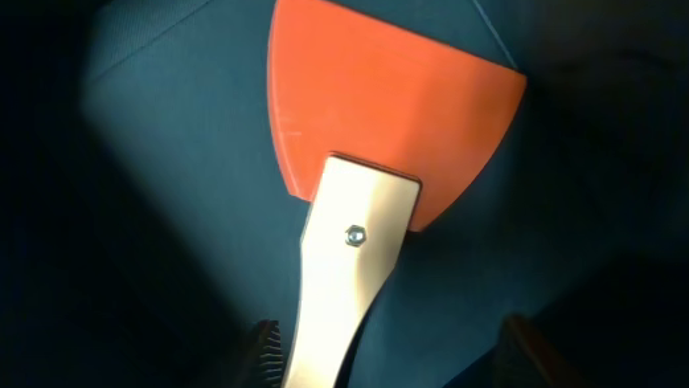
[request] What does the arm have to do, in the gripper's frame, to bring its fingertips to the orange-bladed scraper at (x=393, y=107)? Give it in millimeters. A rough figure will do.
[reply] 11 millimetres to the right, 36 millimetres up and 86 millimetres forward to reach the orange-bladed scraper at (x=393, y=107).
